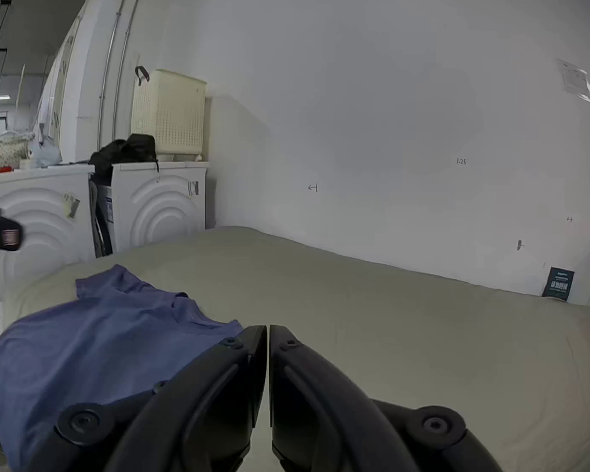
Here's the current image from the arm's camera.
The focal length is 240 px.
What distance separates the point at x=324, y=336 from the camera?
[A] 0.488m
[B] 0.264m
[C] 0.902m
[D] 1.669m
A
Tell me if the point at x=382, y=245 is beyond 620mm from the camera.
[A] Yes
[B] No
A
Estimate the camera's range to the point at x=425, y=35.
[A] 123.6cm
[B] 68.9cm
B
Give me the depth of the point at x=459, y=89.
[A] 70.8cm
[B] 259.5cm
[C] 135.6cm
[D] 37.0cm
A
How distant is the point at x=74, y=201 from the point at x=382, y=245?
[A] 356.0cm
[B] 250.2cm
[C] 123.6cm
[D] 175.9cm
C
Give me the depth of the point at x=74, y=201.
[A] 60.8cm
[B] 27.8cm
A
